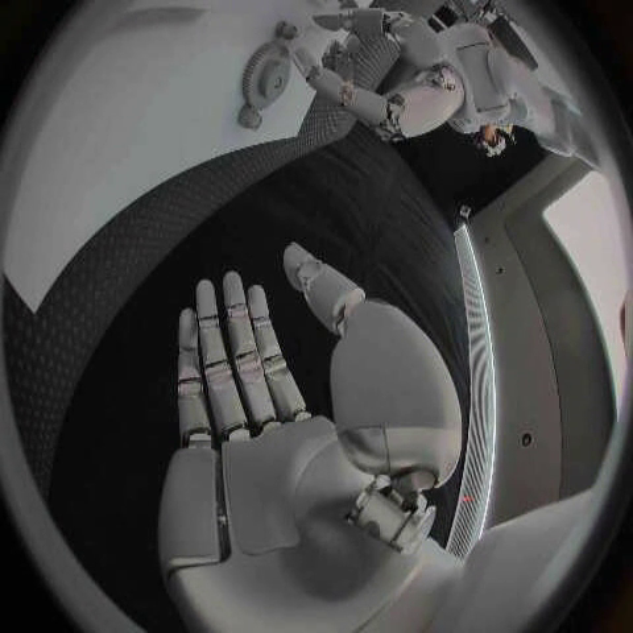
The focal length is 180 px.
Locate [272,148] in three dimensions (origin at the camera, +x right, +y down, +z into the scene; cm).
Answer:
(-6.5, -22.6, 24.5)

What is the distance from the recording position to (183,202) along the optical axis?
156mm

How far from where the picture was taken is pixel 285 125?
0.720ft

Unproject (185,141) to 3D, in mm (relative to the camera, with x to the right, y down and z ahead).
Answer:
(-109, -120, 102)

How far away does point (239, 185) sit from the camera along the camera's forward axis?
0.238 meters

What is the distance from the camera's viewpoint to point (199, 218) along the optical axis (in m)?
0.200

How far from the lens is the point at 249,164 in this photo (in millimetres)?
225

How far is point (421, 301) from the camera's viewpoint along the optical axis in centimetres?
112.2

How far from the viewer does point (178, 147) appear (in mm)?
99

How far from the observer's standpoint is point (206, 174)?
0.161 metres

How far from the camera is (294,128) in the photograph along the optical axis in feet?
0.805

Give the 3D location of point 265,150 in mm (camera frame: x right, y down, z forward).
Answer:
(-73, -212, 234)
